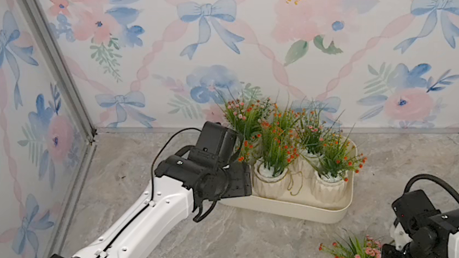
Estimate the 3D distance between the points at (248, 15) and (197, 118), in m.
0.369
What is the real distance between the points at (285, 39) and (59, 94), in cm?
62.8
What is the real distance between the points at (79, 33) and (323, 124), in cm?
65.5
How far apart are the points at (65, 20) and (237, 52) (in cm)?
42.5
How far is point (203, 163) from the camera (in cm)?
66.4
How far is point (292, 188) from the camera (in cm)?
105.0
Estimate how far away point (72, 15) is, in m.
0.981
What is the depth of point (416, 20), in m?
0.997
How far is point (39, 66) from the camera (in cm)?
101.7
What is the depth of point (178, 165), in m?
0.617
